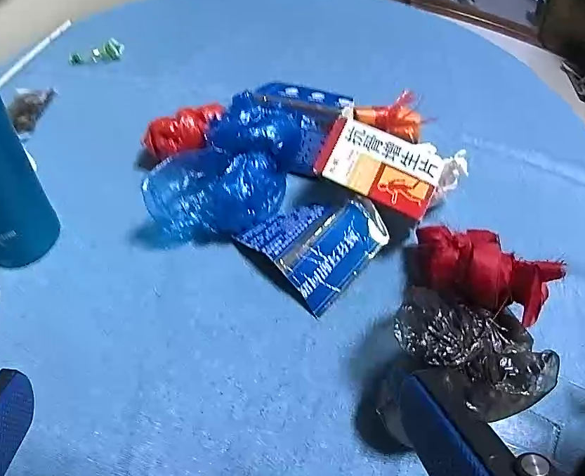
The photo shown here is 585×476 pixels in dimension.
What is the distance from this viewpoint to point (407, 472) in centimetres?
21.8

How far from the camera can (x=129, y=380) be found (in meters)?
0.243

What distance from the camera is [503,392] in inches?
7.22

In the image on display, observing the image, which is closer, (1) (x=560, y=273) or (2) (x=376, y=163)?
(1) (x=560, y=273)

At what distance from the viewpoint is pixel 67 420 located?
21.9 centimetres

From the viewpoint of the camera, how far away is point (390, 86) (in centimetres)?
48.2

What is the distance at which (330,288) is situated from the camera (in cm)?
28.0

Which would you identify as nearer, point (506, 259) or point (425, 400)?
point (425, 400)

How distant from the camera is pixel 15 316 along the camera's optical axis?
0.858ft

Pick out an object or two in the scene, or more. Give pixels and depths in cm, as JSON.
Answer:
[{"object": "flat blue printed packet", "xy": [313, 253], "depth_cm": 28.4}, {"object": "round counter", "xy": [215, 436], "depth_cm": 22.6}, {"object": "thin white stick", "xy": [34, 50], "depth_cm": 55.0}]

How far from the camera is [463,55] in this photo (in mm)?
556

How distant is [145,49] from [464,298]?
0.514 m

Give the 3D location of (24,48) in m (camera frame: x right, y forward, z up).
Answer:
(-0.422, 0.559, 0.319)

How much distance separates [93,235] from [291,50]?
1.190 feet

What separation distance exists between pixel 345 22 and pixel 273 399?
0.562 m

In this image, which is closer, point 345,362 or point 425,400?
point 425,400

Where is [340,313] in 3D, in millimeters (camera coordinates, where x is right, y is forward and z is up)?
(33, 285, -50)

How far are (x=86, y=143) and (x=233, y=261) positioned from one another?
22.0 cm
